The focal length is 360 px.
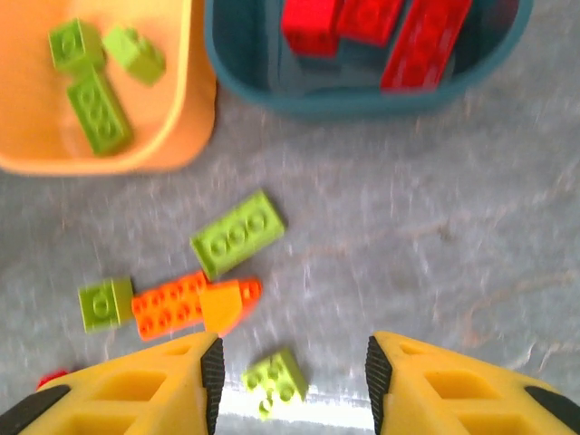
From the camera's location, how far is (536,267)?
0.686 ft

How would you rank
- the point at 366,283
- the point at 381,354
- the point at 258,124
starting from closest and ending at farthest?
the point at 381,354
the point at 366,283
the point at 258,124

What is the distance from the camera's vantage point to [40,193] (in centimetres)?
30.3

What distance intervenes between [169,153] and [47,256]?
0.546 feet

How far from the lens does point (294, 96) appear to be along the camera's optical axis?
0.813ft

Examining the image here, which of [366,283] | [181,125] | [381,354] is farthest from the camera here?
[366,283]

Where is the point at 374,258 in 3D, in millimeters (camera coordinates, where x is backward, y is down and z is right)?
(-232, 29, 53)

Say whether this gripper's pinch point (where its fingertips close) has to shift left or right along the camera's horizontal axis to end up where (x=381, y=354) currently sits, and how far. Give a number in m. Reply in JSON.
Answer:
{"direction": "right", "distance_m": 0.020}

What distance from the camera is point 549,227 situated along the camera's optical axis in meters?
0.208

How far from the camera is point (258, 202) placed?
0.243 m

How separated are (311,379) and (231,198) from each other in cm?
13.7

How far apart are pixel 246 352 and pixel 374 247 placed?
0.116m

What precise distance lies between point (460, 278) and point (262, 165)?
0.151 meters

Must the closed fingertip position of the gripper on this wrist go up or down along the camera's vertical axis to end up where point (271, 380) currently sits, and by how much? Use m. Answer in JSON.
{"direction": "down", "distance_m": 0.070}

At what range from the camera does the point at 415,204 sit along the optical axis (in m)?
0.228

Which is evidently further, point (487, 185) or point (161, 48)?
point (161, 48)

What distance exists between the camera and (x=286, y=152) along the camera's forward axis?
251 mm

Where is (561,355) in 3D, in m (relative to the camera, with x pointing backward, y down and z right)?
(-0.203, 0.082, 0.155)

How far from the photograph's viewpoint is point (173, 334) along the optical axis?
265mm

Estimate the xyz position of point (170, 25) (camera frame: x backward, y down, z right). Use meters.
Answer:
(-0.276, -0.148, -0.097)

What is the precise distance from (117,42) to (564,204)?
31.0cm

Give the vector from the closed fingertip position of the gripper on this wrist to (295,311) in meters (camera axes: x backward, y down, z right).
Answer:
(-0.150, 0.031, 0.001)

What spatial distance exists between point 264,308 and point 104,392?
0.189 m

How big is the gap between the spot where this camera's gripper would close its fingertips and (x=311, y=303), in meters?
0.150

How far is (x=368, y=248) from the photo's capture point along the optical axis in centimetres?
23.3

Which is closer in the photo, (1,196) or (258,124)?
(258,124)

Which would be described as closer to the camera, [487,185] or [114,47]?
[487,185]
